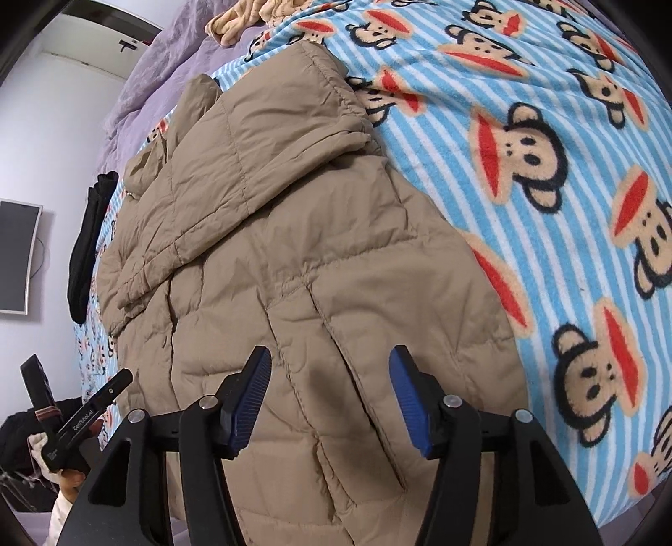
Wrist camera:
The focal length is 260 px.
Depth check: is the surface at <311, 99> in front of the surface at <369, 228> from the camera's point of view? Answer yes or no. No
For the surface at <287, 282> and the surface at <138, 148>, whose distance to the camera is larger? The surface at <138, 148>
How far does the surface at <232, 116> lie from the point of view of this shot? 19.0 cm
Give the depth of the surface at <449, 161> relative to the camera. 14.6 cm
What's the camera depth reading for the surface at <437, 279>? 12.6 cm
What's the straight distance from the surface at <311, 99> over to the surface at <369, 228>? 12.5 cm
